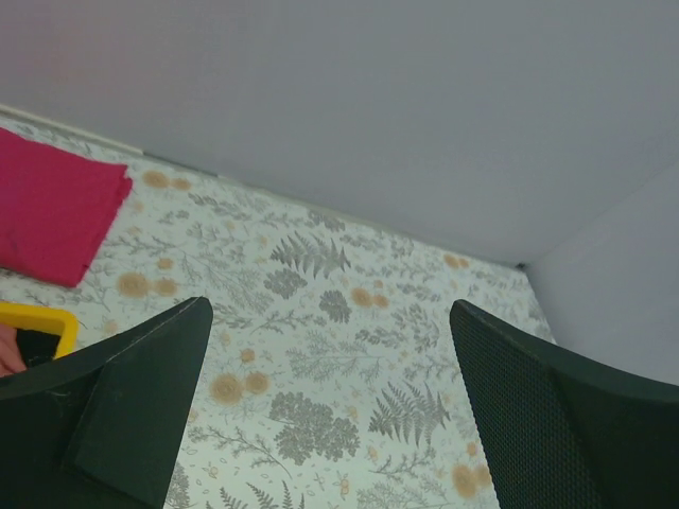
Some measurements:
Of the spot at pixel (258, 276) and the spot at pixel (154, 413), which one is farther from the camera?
the spot at pixel (258, 276)

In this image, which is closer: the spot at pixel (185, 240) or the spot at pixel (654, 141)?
the spot at pixel (185, 240)

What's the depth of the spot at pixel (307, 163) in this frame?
75.0 cm

